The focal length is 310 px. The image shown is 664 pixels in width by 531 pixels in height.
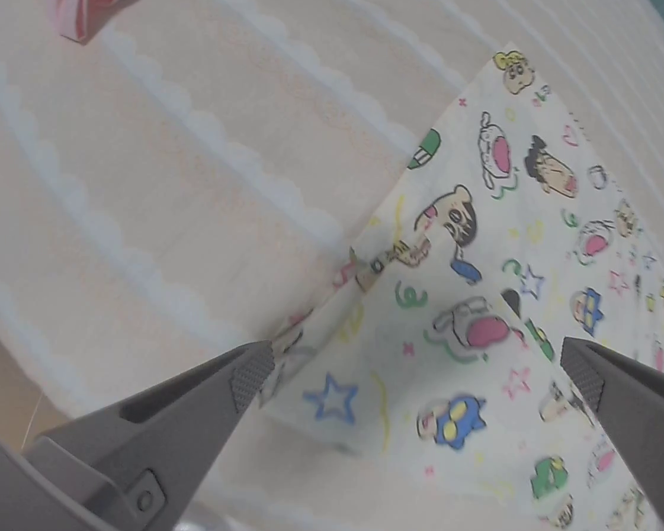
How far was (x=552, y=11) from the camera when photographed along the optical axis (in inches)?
9.02

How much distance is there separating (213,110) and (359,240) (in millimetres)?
113

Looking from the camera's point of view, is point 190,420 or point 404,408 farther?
point 404,408

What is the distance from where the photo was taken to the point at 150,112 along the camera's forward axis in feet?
0.51

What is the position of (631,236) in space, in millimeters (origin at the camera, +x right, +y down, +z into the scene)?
(313, -14, 226)

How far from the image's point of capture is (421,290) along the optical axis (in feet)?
0.57

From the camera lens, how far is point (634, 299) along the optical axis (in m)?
0.23

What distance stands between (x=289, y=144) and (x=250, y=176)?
0.03 meters

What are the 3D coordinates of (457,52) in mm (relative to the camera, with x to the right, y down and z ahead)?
(95, -172, 195)

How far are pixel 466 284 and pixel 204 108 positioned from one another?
0.616ft

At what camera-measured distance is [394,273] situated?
173mm

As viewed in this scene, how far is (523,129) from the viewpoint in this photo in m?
0.20

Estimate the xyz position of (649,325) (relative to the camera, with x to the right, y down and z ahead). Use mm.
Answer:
(350, 94, 235)

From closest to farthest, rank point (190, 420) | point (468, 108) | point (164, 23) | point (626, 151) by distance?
1. point (190, 420)
2. point (164, 23)
3. point (468, 108)
4. point (626, 151)

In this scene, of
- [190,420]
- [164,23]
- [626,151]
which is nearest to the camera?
[190,420]

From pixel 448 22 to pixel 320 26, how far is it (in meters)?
0.12

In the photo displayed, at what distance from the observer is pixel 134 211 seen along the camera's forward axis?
154 millimetres

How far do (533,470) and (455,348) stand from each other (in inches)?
5.51

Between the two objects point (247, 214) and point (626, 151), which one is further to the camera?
point (626, 151)

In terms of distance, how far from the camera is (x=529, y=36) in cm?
21.4

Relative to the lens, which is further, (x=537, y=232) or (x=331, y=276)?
(x=537, y=232)

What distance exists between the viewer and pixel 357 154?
178mm

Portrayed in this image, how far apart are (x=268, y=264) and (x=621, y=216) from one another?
0.33 m
